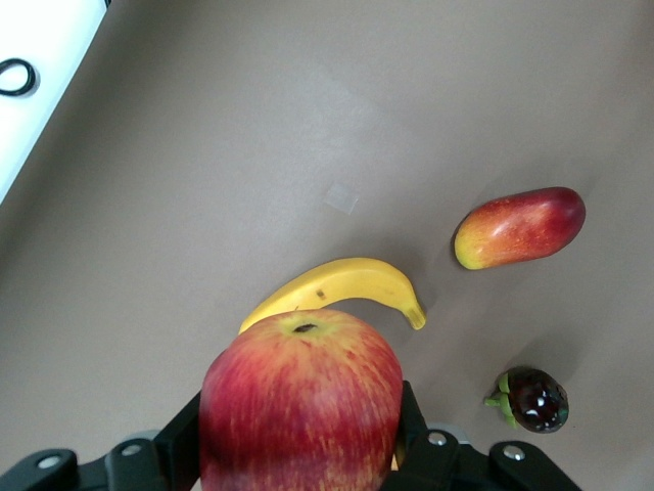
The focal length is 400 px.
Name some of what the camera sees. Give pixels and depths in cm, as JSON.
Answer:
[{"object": "small dark glossy fruit", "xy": [533, 399], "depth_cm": 38.4}, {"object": "long red-yellow mango-like fruit", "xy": [521, 226], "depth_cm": 35.0}, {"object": "yellow banana", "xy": [337, 291], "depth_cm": 37.3}]

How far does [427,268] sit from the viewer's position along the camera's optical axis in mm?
408

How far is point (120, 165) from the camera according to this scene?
39.4 cm

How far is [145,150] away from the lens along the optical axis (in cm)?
39.2

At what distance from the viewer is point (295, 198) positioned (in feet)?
1.306

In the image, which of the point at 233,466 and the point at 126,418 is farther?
the point at 126,418

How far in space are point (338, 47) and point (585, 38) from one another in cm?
23.6

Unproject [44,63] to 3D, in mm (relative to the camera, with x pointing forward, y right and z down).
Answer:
(383, -279, -181)

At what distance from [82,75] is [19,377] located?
0.325 meters

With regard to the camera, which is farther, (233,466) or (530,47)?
(530,47)

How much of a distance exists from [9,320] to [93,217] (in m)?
0.147

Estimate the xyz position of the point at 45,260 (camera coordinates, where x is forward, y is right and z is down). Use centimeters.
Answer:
(40.7, -29.5, 1.1)

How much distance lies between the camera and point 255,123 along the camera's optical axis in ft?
1.272

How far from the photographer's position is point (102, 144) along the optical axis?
15.38 inches

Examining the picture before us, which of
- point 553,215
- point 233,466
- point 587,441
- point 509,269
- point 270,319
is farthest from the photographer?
point 587,441

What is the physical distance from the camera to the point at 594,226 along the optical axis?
0.401 meters

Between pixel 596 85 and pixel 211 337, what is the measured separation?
1.513 feet

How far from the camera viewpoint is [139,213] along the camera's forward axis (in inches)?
15.76
